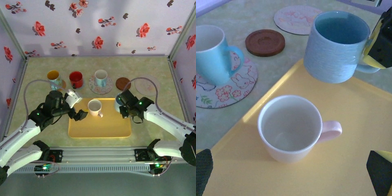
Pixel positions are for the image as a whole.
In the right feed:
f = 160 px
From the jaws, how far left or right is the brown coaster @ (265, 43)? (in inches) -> 2.7 to the left
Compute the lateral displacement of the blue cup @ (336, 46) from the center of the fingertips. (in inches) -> 2.6 to the right
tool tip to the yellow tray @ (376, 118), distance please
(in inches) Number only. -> 11.4
